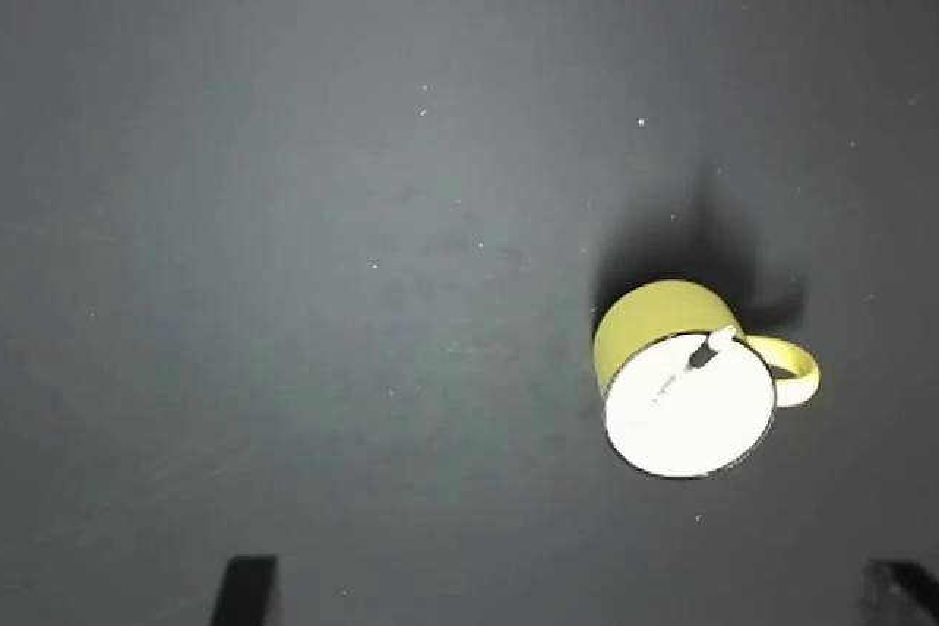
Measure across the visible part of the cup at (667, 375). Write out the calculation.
Real size ≈ 11.2 cm
Edges: (597, 331), (762, 435)
Size in the image = √((762 - 597)² + (435 - 331)²) = 195 px
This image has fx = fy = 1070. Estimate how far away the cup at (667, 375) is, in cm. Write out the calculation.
Distance = focal length × real size / size in the image = 1070 × 11.2 / 195 = 61.5 cm
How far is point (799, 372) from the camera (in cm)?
62.7
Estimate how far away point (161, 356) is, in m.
0.693
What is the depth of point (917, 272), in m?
0.641
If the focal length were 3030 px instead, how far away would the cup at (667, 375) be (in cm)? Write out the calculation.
Distance = focal length × real size / size in the image = 3030 × 11.2 / 195 = 174.0 cm
